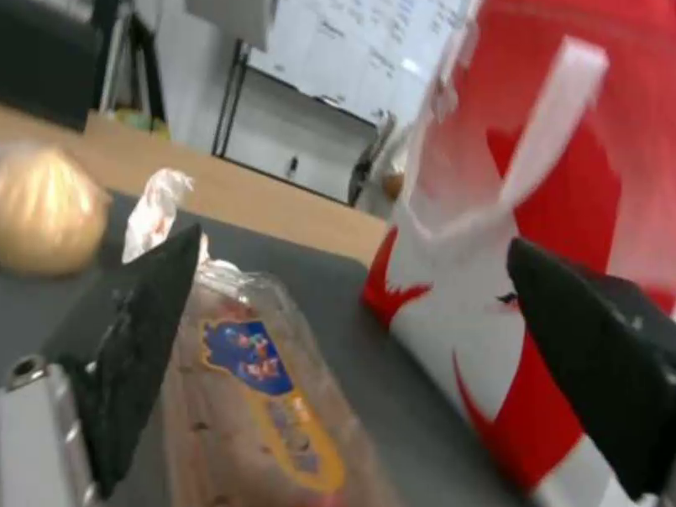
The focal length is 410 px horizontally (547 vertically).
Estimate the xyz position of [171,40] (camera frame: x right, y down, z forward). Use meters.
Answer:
(-1.065, -1.022, 2.551)

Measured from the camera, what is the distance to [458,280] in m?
0.344

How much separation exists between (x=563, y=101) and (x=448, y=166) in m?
0.097

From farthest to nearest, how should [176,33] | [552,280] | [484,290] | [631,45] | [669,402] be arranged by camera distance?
[176,33], [484,290], [631,45], [552,280], [669,402]

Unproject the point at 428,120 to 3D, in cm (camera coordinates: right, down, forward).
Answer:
(7.7, -8.5, 35.1)

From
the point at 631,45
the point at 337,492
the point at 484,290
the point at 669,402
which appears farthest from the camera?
the point at 484,290

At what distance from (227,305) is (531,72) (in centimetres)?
24.0

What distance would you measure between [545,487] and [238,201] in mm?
440

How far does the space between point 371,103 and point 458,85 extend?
9.851ft

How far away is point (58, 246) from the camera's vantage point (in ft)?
0.838

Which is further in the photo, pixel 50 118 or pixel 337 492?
pixel 50 118

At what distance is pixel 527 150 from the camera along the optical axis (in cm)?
25.8

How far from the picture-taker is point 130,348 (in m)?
0.083

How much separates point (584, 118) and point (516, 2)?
0.075m

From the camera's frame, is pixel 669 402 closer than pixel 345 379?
Yes

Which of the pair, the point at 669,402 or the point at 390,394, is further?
the point at 390,394

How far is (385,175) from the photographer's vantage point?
82.51 inches

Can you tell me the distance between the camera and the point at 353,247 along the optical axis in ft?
2.129

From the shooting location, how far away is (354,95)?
10.229 ft

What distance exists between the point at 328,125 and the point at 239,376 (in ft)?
10.265

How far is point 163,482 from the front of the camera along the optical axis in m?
0.193

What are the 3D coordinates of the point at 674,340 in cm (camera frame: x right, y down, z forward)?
(6.5, 1.3, 8.1)

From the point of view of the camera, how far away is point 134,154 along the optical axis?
0.542 meters
